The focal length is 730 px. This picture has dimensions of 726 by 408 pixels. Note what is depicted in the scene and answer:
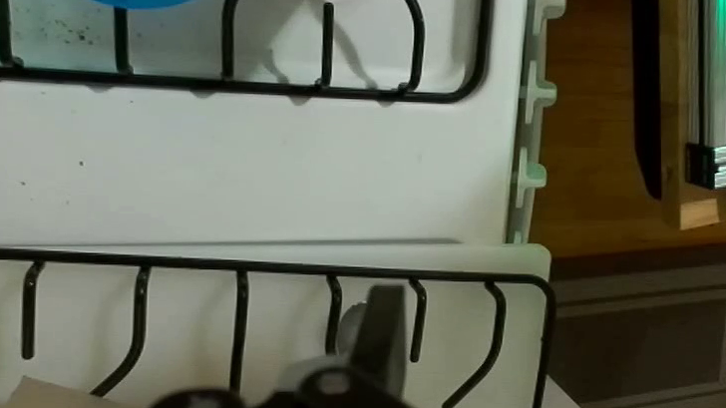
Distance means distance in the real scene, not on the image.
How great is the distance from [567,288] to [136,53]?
1.25m

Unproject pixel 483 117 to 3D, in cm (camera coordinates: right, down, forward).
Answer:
(8.6, -6.2, 51.7)

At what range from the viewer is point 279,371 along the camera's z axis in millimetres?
503

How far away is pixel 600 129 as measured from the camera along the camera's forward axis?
1486mm

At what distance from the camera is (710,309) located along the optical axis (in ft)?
5.39

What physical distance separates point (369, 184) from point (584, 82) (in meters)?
1.08

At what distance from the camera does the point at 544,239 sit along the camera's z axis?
4.993 feet

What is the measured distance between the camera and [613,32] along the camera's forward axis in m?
1.45

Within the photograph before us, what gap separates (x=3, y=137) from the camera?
46.0 centimetres

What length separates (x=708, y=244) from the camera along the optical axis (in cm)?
160.0

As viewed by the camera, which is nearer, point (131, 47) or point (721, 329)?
point (131, 47)

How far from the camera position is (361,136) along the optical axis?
504mm

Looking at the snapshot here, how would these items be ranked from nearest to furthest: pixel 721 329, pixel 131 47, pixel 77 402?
1. pixel 77 402
2. pixel 131 47
3. pixel 721 329

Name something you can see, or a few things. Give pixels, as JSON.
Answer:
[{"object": "spoon", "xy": [351, 325]}]

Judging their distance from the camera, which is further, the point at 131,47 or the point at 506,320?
the point at 506,320

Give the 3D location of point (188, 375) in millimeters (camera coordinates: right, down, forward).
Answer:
(-111, 112, 488)

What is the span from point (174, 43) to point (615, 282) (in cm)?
131.2

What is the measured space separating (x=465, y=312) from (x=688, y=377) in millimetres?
1398
